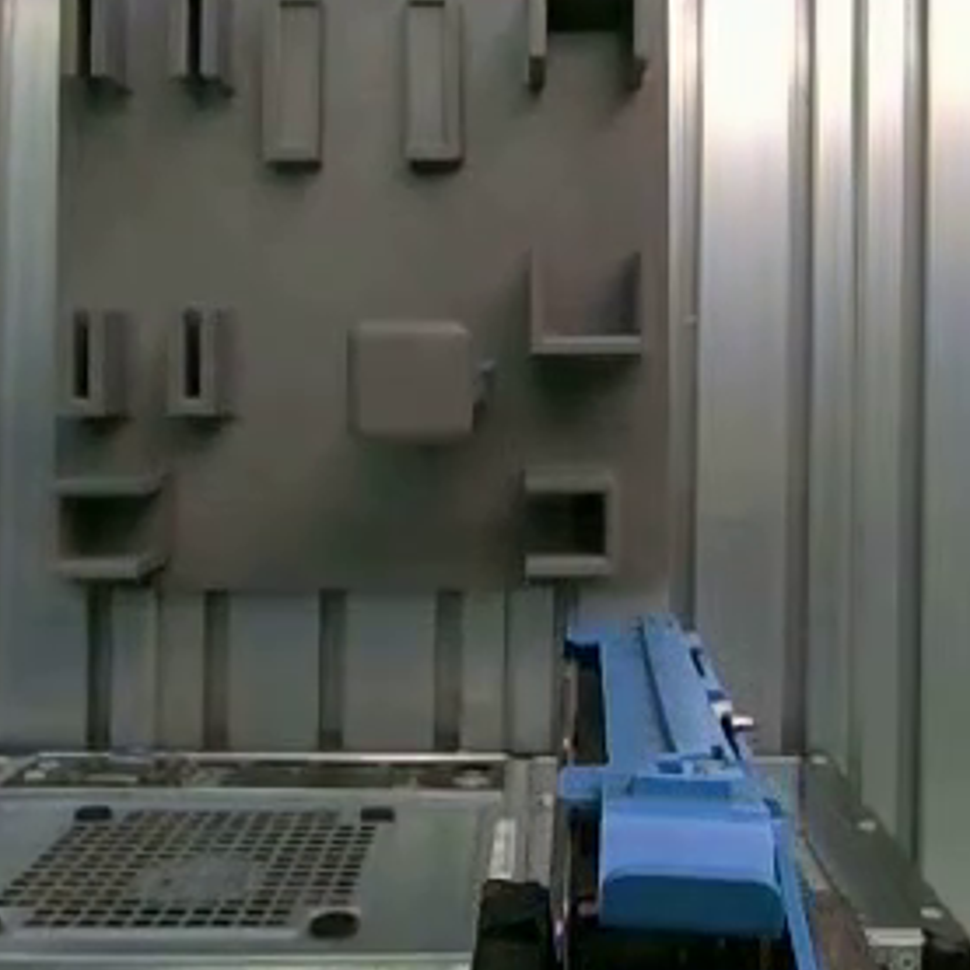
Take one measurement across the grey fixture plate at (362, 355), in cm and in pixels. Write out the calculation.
Physical span ≈ 20.5 cm
Edge pixels: (61, 271), (667, 271)
Span in pixels = 667 − 61 = 606 px
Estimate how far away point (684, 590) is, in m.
0.478
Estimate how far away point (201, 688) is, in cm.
47.0
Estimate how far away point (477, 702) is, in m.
0.475
